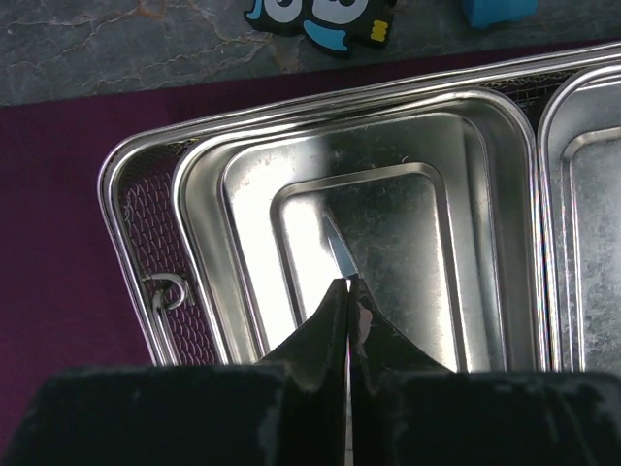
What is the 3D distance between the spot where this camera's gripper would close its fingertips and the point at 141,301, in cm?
9.0

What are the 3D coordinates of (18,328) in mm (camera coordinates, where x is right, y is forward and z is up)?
(-174, 269, -57)

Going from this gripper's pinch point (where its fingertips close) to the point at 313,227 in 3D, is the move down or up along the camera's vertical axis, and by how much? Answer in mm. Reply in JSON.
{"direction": "up", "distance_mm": 22}

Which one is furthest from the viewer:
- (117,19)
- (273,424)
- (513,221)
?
(117,19)

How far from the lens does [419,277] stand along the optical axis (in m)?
0.234

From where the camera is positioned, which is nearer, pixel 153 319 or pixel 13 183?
pixel 153 319

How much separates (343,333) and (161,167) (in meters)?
0.119

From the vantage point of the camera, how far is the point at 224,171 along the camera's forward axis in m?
0.225

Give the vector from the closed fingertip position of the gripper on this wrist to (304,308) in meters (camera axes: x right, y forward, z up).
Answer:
(-0.017, 0.096, -0.024)

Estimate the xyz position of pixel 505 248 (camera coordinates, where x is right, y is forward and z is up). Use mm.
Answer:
(104, 214, -8)

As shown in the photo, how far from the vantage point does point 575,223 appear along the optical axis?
21.8cm

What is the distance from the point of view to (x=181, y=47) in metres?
0.222

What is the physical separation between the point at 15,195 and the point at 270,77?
15.6 cm

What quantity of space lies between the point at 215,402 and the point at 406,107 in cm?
16.0

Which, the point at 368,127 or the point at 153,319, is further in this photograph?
the point at 368,127

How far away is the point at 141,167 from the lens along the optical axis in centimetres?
17.8

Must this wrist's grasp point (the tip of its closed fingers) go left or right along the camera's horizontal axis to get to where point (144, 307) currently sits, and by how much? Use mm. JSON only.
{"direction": "left", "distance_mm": 83}

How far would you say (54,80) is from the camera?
23.1cm

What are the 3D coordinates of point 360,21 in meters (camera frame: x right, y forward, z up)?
(0.024, 0.196, 0.100)

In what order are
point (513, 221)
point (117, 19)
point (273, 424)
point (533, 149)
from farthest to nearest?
point (117, 19), point (513, 221), point (533, 149), point (273, 424)

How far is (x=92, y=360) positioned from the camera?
0.270 meters

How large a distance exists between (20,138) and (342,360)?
233 millimetres

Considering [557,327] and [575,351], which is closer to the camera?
[557,327]

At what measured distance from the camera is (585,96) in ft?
0.666

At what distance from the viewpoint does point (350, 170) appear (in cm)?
22.3

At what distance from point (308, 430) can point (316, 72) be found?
0.200m

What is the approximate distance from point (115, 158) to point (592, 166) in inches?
9.05
